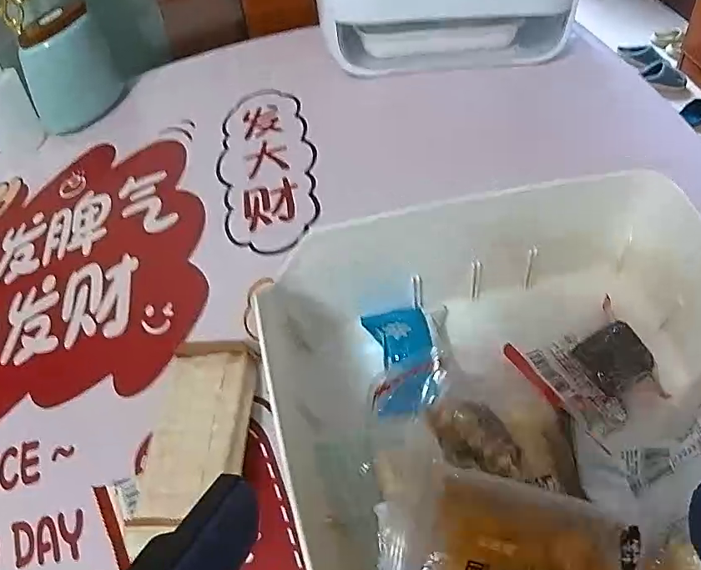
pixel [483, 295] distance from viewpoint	31.7 cm.
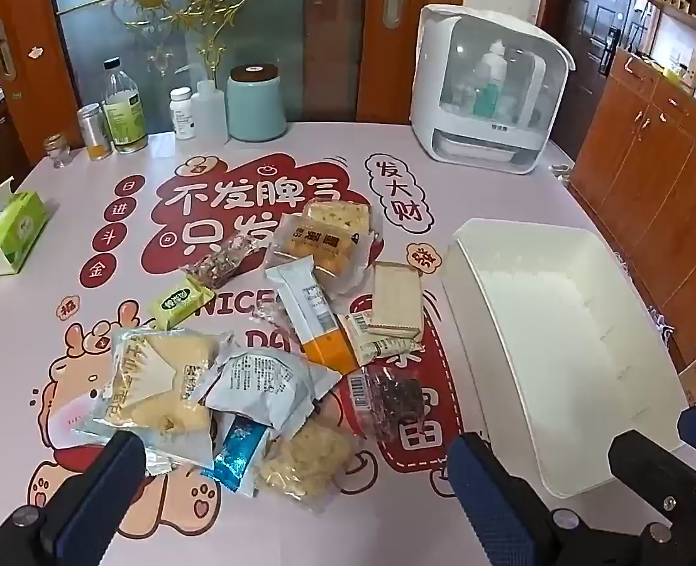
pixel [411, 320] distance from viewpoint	39.7 cm.
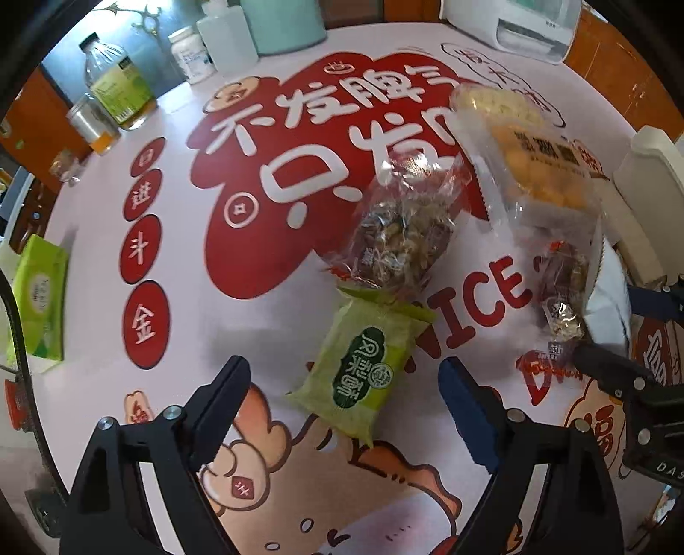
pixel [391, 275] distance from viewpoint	11.2 cm.
